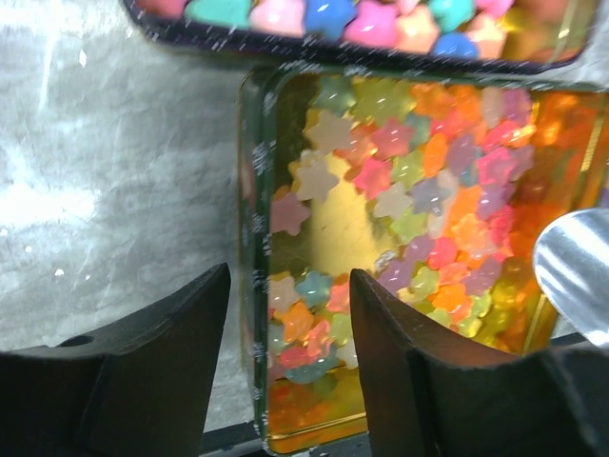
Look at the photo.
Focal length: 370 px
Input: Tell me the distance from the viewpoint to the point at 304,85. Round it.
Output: 16cm.
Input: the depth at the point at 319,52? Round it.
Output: 12cm.
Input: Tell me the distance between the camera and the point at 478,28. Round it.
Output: 17cm.
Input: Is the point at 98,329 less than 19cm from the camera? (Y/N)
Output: Y.
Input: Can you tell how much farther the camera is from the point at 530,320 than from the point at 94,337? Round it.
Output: 14cm.
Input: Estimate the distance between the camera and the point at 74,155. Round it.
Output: 15cm.
